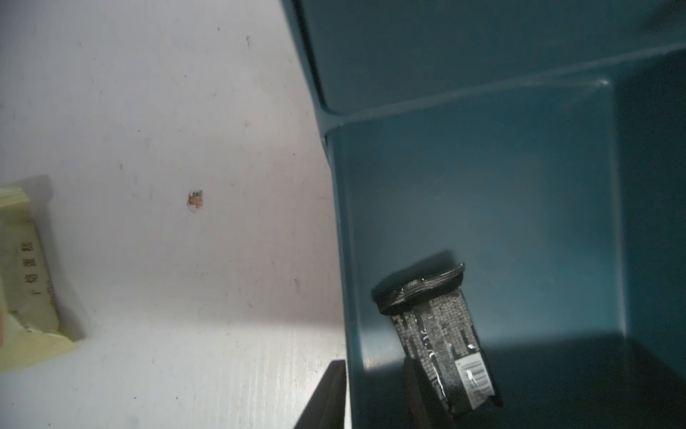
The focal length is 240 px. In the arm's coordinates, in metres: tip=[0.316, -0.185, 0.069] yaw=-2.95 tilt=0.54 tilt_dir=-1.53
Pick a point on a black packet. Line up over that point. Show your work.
Black packet: at (425, 304)
Spot straight below the gripper: (349, 317)
Offset right in the picture ~ 0.043 m
Offset up in the picture ~ 0.010 m
Picture right, in the arm's axes = (cos(yaw), sin(yaw)) = (cos(-2.95), sin(-2.95)) = (-0.982, -0.190)
Picture up, in the arm's axes = (-sin(yaw), cos(yaw)) = (0.190, -0.982)
Move = offset right * picture right + offset up * picture up = 0.043 * (-0.982, -0.190) + 0.010 * (0.190, -0.982) = (-0.040, -0.018) m
Target = tip + move = (0.316, -0.185) + (-0.040, -0.018) = (0.276, -0.203) m
Length of the move = sqrt((-0.040)**2 + (-0.018)**2) = 0.044 m
Lined up before moving (within 0.02 m)? 0.044 >= 0.02, so no
